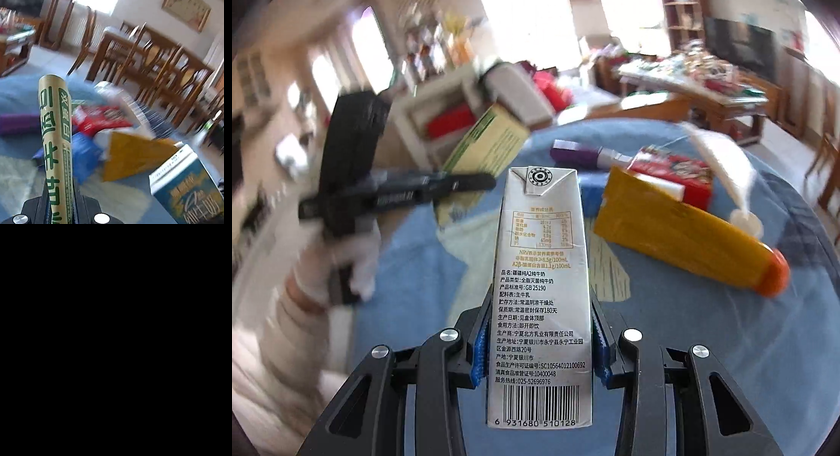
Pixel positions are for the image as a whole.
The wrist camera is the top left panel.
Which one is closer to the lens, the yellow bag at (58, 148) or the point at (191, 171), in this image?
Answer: The yellow bag at (58, 148)
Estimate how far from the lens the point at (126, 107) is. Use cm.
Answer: 33.5 centimeters
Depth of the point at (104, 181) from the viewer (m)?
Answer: 0.227 meters
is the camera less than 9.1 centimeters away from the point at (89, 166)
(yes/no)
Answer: No
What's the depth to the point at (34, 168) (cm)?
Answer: 19.0 centimeters
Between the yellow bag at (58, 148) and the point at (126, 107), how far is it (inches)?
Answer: 10.4 inches
